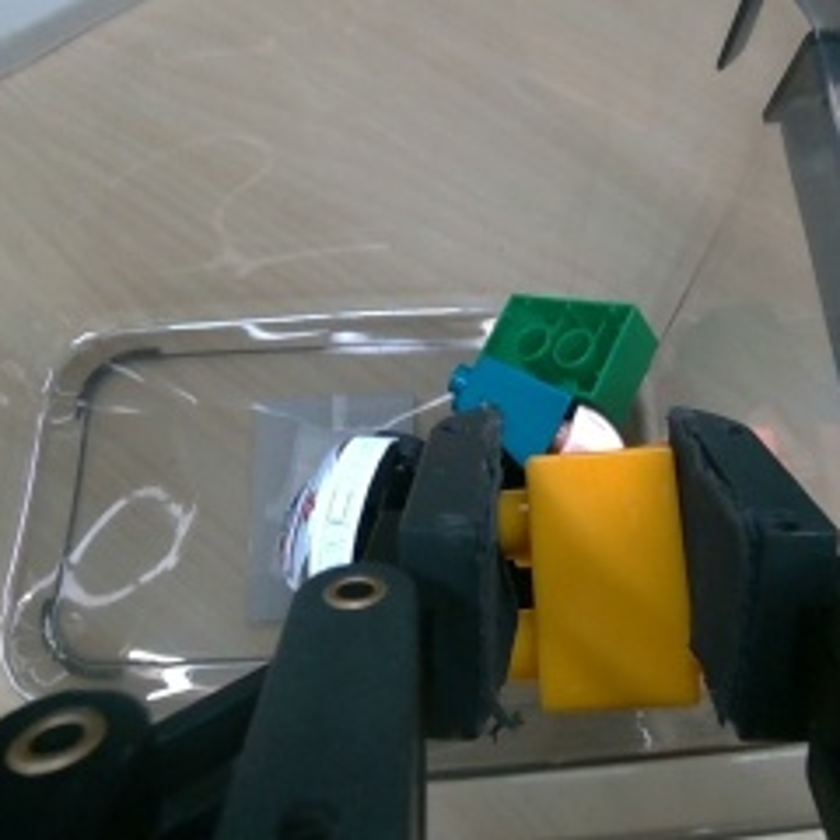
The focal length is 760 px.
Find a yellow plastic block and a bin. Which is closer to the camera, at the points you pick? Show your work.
Yellow plastic block: at (617, 663), depth ≈ 8.9 cm
Bin: at (71, 428), depth ≈ 24.3 cm
Compare the depths: 8.9 < 24.3
Closer: yellow plastic block
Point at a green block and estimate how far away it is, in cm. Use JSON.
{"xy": [579, 341], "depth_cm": 22.7}
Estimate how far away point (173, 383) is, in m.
0.249
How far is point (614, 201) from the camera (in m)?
0.280
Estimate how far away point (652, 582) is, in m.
0.092
